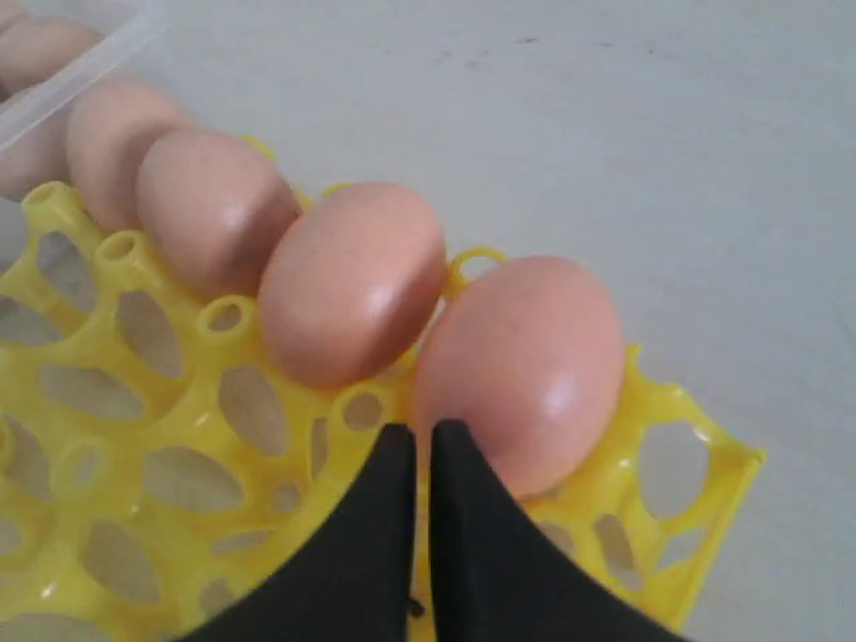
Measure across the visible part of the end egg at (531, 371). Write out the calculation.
Real size ≈ 4.1 cm
Endpoints: (444, 311), (608, 423)
Size in the image = √((608 − 444)² + (423 − 311)²) = 199 px
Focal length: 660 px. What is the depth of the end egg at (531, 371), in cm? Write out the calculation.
Depth = focal length × real size ÷ size in the image = 660 × 4.1 ÷ 199 = 13.6 cm
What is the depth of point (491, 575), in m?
0.07
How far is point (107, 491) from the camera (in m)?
0.17
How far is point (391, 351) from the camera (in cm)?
15.2
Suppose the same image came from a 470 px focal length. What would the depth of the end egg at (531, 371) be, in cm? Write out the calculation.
Depth = focal length × real size ÷ size in the image = 470 × 4.1 ÷ 199 = 9.7 cm
